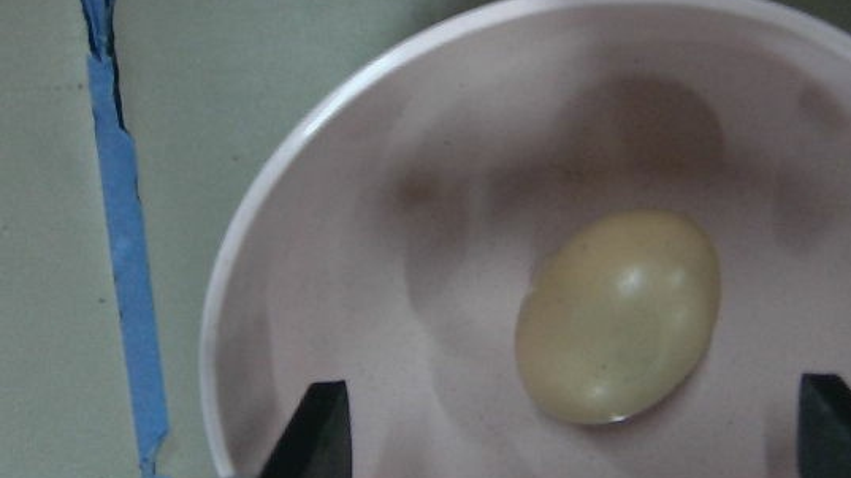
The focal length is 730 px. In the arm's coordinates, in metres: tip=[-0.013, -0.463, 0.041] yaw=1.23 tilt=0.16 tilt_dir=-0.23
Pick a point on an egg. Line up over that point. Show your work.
Egg: pixel (618, 315)
Where the gripper would land: (564, 377)
Offset right in the picture ≈ 0.013 m
Offset up in the picture ≈ 0.015 m
Picture right, in the arm's axes = (cos(yaw), sin(yaw)) = (cos(1.23), sin(1.23)) = (0.334, 0.942)
Picture up, in the arm's axes = (-sin(yaw), cos(yaw)) = (-0.942, 0.334)
Move = offset right × picture right + offset up × picture up = 0.013 × (0.334, 0.942) + 0.015 × (-0.942, 0.334) = (-0.010, 0.017) m
Goal = tip + move = (-0.013, -0.463) + (-0.010, 0.017) = (-0.023, -0.446) m
Distance to move = √((-0.010)² + 0.017²) = 0.01972 m
Lined up before moving (within 0.02 m)? 0.01972 < 0.02, so yes
